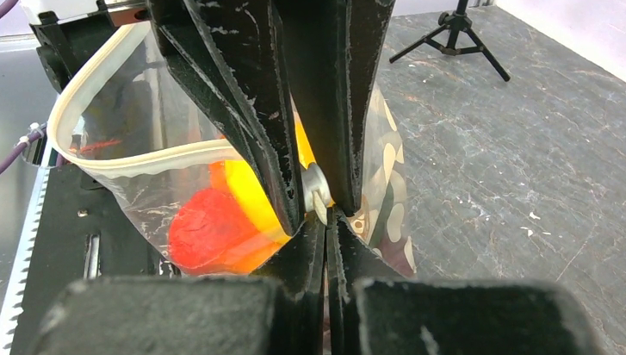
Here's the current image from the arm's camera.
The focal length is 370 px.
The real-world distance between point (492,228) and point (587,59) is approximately 0.47 m.
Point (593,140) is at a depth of 0.47 m.
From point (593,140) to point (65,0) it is 0.61 m.
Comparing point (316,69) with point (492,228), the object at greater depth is point (492,228).
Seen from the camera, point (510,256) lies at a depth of 0.34 m.
